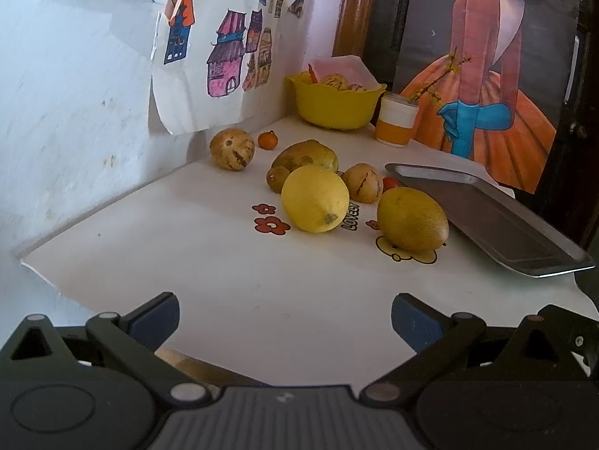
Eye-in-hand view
- Suppose two grippers wait at opposite side edges of the image. Which one, right or left, has the shorter reach to the metal tray at pixel (510, 232)?
= right
- After a horizontal flip of this frame, like a selfie preview, where would the metal tray at pixel (510, 232) appear: right or left?
= left
